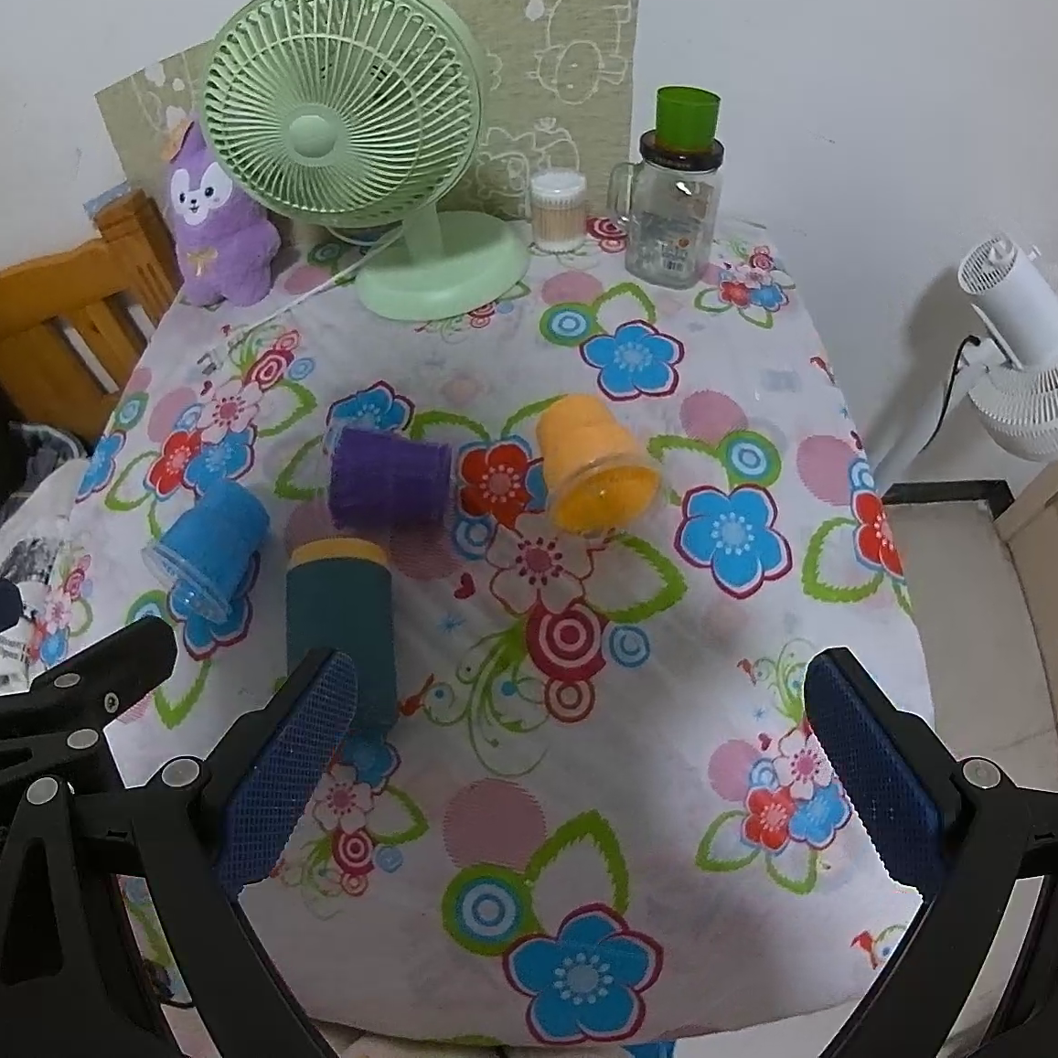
If a horizontal line swept up the image from its bottom edge, which would it touch first, the green desk fan at column 342, row 90 or the blue cup at column 209, row 544?
the blue cup
Reading the photo row by row from the top, which of the green desk fan at column 342, row 90 or the orange cup at column 601, row 477 would you reach first?
the green desk fan
Suppose a sheet of paper hides the photo's left half. Would most of the green desk fan at column 342, row 90 be hidden?
yes
Pulled directly away from the camera, would the blue cup at column 209, row 544 lead the way ahead of the white fan at column 1052, row 382?
no
If x increases rightward in the image, is the image x of the orange cup at column 601, row 477 minus the image x of the blue cup at column 209, row 544 negative or positive?
positive
Mirror the photo across its vertical centre line. From the white fan at column 1052, row 382, which way is the green desk fan at column 342, row 90 now, left or right?
right
